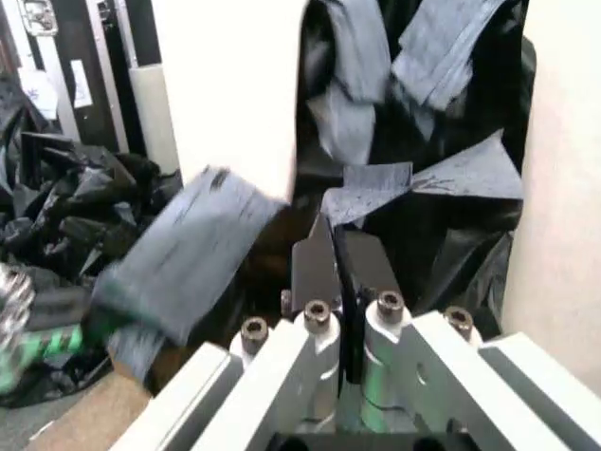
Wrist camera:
I need to know which is nearer the camera, pixel <64, 228> or pixel <517, 206>. Answer: pixel <517, 206>
So how far away from us is pixel <492, 239> in this picture in centimeters? Answer: 37.5
distance camera pixel <51, 374>
Answer in centimeters. Answer: 68.7
How far are pixel <517, 206> and pixel <469, 23> from each other in centimeters? Answer: 16.4
